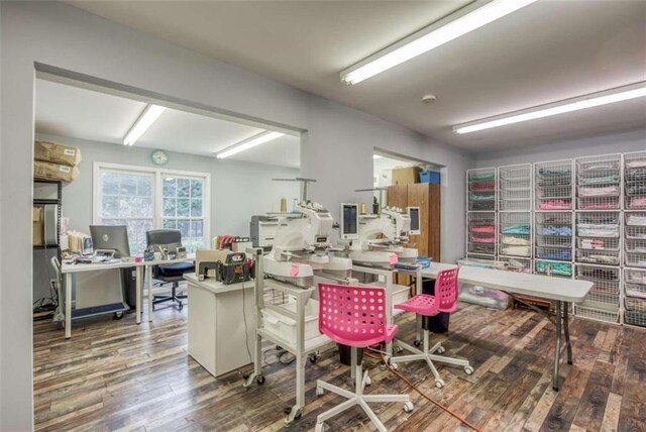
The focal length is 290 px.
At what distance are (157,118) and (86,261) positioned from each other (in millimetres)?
1962

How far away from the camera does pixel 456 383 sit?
2.41m

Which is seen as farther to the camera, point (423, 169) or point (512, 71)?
point (423, 169)

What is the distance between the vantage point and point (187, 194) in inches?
229

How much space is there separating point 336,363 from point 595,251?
4182 millimetres

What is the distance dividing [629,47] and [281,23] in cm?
262

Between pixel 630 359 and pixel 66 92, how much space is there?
6.18 m

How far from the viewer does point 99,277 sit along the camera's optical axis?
152 inches

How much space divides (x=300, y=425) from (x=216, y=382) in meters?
0.88

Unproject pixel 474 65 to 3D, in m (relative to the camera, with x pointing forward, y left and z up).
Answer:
(2.48, -1.29, 1.28)

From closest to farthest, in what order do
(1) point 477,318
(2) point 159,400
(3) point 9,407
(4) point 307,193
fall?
(3) point 9,407
(2) point 159,400
(4) point 307,193
(1) point 477,318

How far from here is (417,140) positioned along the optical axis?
14.6 ft

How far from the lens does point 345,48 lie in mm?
2270

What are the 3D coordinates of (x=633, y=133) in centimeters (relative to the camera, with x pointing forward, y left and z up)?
(417, -443, 117)

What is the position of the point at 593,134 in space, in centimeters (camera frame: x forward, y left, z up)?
(440, -407, 122)

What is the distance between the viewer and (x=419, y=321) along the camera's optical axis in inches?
124

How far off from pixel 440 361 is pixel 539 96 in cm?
292

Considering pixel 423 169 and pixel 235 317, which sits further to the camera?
pixel 423 169

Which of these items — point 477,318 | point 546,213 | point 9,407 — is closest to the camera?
point 9,407

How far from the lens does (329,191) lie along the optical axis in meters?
3.27

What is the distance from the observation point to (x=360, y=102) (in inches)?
131

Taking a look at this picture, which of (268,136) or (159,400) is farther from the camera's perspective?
(268,136)

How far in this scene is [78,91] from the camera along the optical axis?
2924 mm
